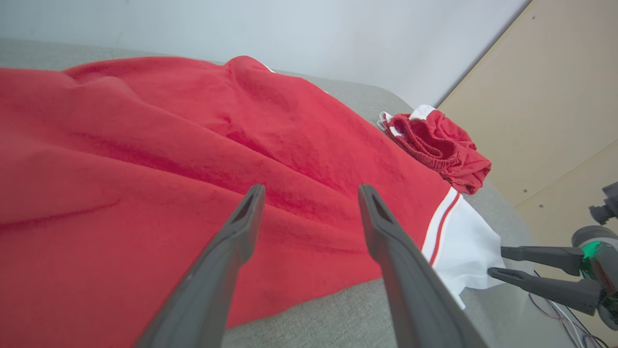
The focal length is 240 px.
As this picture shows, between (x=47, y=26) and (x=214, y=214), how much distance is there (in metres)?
0.41

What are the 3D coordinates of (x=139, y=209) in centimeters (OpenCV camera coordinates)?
(-9.7, 2.4, 13.6)

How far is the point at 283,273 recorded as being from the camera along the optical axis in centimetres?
15.1

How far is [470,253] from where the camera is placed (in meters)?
0.22

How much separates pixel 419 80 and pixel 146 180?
1035 millimetres

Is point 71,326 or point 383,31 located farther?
point 383,31

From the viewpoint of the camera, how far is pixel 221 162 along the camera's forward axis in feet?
0.54

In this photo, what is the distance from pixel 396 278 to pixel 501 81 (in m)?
1.30

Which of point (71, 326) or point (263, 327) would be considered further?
point (263, 327)

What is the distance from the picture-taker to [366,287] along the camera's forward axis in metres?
0.17

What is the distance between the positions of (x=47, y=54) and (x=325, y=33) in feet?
1.65

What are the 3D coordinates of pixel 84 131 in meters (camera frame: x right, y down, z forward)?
(-0.138, -0.022, 0.142)

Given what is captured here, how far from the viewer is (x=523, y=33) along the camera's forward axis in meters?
0.91

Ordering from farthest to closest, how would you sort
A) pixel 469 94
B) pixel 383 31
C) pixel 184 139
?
pixel 469 94, pixel 383 31, pixel 184 139

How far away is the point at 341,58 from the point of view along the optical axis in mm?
642

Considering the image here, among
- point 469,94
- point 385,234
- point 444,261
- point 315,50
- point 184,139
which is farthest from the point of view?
point 469,94

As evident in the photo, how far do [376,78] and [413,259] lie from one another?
813 mm

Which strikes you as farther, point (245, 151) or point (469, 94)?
point (469, 94)

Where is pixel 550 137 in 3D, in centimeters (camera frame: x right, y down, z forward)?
(98.4, -12.0, 89.2)

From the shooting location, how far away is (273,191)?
174mm

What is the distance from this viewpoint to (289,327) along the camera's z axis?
135 millimetres

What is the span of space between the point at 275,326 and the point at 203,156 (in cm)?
11.5

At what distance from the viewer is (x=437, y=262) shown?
20.3cm
